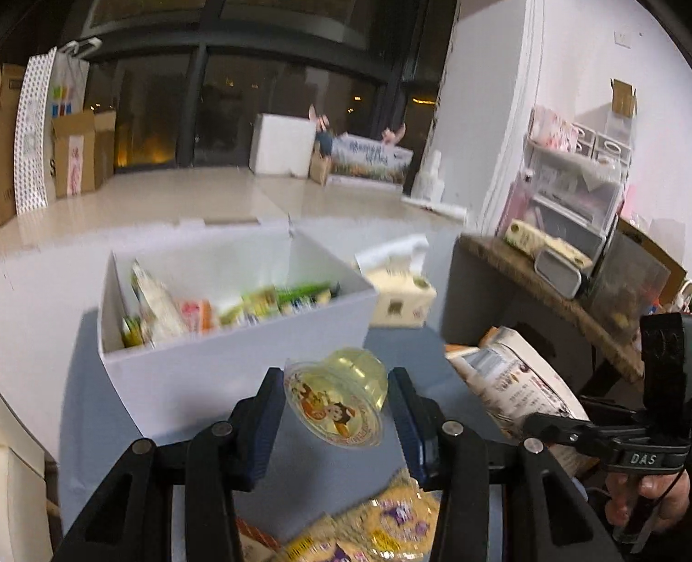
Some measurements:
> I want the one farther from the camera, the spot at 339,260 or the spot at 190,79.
the spot at 190,79
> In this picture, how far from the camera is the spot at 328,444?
25.7 centimetres
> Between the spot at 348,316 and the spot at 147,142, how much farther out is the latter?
35.3 centimetres
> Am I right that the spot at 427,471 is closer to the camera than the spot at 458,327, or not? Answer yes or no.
yes
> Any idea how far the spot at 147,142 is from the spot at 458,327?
126.5 centimetres
